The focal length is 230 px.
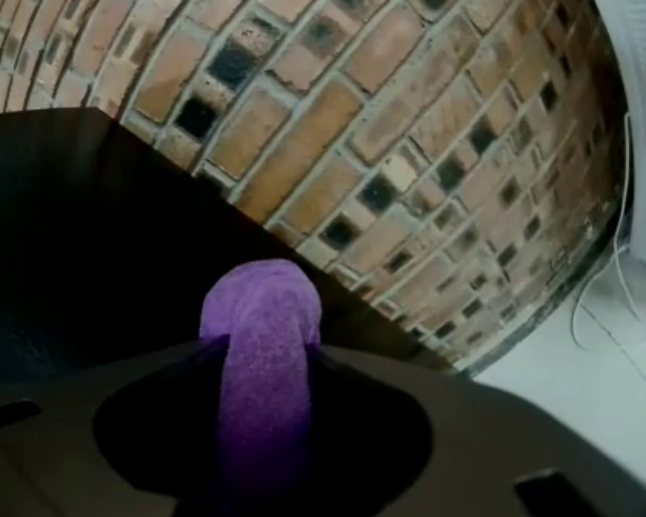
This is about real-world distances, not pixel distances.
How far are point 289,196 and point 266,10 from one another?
225 millimetres

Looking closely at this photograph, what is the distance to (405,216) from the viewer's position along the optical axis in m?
0.34

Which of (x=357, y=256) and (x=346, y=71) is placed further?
(x=357, y=256)

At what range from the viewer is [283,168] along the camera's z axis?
268mm

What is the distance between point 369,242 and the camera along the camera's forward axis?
35.1cm

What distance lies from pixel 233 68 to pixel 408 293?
43.6 centimetres

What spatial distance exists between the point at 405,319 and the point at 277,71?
46.7cm

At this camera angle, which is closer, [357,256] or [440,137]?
[440,137]

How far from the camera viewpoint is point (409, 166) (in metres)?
0.30

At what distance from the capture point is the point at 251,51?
185mm

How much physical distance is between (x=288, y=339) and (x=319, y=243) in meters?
0.25

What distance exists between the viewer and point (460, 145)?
293 mm

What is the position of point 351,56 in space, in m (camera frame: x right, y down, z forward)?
(0.045, -0.223, 0.209)

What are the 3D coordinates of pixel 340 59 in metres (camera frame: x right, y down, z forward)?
(0.032, -0.219, 0.209)

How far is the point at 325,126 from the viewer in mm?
250

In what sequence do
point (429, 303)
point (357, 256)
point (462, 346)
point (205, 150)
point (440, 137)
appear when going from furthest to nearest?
point (462, 346), point (429, 303), point (357, 256), point (440, 137), point (205, 150)

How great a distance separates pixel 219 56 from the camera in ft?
0.59

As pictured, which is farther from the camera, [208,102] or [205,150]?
[205,150]

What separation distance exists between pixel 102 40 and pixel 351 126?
1.114 ft

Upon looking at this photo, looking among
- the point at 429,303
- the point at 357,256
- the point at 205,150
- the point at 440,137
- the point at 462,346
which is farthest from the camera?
the point at 462,346

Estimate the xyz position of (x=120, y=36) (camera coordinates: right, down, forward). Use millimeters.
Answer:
(-223, -263, 127)

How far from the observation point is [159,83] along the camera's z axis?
0.18m

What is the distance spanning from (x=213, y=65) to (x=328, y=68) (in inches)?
5.20
